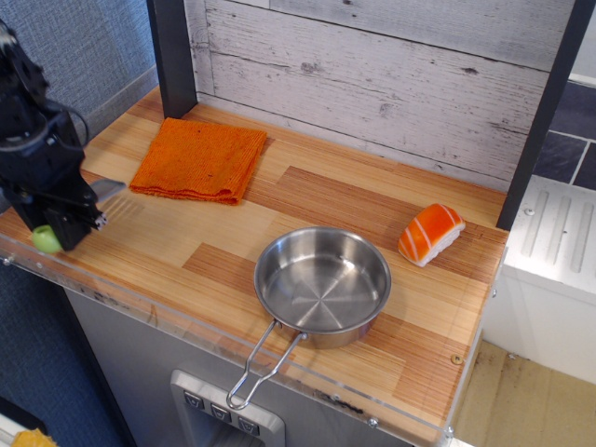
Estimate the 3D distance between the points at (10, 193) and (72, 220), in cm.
5.0
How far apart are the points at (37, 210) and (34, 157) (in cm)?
7.4
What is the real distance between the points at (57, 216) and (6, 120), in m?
0.08
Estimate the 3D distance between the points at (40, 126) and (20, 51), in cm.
5.2
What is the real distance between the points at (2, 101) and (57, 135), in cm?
5.1
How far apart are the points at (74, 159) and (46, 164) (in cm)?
2.7
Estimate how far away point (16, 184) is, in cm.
41.9
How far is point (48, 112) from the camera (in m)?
0.39
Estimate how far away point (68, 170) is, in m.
0.41
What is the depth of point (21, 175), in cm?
39.0
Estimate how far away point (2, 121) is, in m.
0.35
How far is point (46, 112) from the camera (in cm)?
38.5
